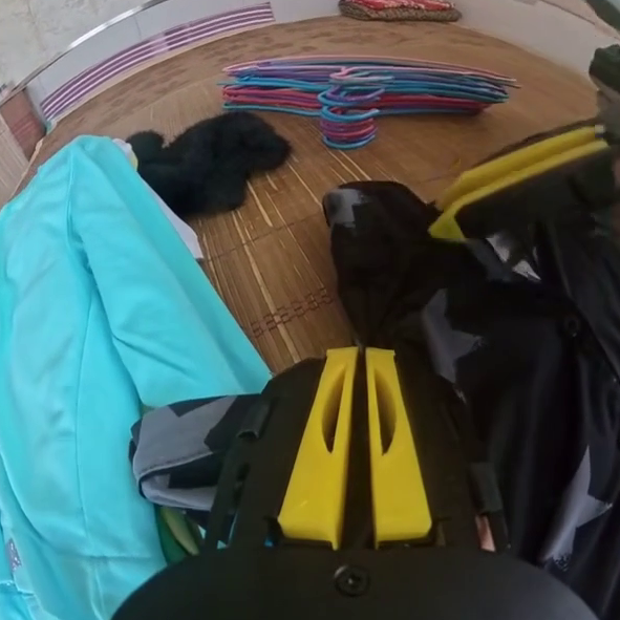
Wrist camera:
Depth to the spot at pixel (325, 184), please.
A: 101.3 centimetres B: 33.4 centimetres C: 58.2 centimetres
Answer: B
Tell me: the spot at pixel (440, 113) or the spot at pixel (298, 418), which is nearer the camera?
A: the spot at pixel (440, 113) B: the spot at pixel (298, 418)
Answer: B
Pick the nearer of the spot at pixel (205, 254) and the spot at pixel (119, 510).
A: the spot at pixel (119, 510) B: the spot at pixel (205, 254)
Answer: A
